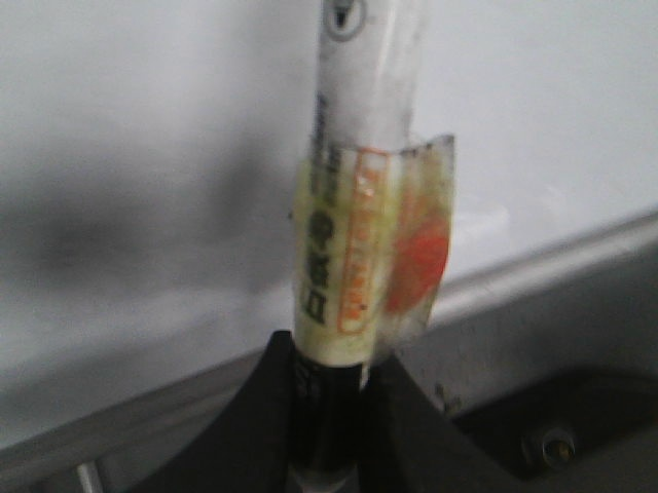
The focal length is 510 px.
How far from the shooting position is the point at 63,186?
118mm

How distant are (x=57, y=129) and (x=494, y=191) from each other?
11.7cm

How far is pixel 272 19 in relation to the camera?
0.107m

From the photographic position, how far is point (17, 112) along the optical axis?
0.347ft

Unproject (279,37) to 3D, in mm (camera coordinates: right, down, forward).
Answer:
(-11, -41, 109)

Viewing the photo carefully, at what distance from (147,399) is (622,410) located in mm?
898

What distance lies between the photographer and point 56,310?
0.140 m

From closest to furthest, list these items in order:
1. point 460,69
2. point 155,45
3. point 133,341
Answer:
1. point 155,45
2. point 460,69
3. point 133,341

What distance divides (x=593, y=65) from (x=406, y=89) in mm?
87

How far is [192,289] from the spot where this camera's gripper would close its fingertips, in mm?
52

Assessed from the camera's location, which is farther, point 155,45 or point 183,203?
point 183,203

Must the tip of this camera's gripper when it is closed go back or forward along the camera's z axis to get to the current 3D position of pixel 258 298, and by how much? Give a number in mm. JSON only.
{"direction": "forward", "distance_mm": 40}

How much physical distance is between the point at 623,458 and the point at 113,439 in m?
0.809

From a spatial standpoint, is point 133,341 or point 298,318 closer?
point 298,318

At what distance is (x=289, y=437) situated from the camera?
0.085 m

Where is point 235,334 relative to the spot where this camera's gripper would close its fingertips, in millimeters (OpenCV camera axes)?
(-30, 2, 47)

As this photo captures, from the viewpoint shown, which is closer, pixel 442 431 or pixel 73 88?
pixel 442 431

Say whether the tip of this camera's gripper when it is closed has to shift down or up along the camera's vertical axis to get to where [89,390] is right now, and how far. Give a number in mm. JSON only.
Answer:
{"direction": "down", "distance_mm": 19}

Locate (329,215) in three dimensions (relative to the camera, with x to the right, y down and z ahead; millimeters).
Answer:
(0, -2, 73)

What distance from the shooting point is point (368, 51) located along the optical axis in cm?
6.7

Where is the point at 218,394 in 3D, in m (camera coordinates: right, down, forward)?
(-0.038, 0.058, 0.176)

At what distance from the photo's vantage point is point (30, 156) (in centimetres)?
11.2

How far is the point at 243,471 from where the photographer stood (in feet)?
0.212

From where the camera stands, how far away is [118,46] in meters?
0.103

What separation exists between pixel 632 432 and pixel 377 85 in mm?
927

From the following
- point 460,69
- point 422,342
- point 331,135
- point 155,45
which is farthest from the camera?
point 422,342

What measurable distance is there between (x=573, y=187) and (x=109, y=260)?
13.8cm
